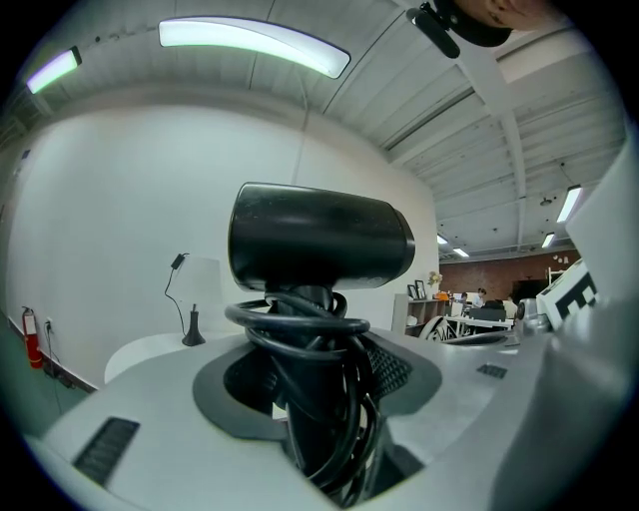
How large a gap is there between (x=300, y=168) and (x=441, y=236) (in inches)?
138.69

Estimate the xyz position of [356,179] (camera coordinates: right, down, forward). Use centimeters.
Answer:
(31.3, -63.4, 115.3)

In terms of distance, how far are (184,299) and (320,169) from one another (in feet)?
3.617

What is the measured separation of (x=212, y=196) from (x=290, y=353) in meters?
0.934

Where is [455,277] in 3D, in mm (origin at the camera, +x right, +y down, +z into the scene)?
(3633, 605, 3184)

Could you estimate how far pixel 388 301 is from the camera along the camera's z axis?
1144 millimetres

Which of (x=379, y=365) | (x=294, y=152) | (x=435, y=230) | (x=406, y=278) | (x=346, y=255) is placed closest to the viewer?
(x=379, y=365)

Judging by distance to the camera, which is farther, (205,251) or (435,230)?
(435,230)

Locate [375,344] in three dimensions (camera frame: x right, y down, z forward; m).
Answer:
(0.032, 0.050, 0.074)

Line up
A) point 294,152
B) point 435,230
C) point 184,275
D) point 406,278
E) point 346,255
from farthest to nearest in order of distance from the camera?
1. point 435,230
2. point 406,278
3. point 294,152
4. point 184,275
5. point 346,255

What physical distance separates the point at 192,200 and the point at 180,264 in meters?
0.436

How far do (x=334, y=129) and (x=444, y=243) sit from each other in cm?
338.0

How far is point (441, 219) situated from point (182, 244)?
3672 mm

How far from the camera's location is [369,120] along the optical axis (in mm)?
1157

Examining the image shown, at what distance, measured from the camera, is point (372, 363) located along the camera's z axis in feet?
0.246

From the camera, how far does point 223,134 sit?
0.737 meters

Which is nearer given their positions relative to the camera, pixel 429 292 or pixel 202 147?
pixel 202 147

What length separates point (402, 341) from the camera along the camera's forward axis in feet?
0.232

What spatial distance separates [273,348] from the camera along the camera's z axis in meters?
0.070

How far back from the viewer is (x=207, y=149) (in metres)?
0.692

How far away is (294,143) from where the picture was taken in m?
0.946

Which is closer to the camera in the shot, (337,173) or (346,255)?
(346,255)

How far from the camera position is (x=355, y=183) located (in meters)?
1.142
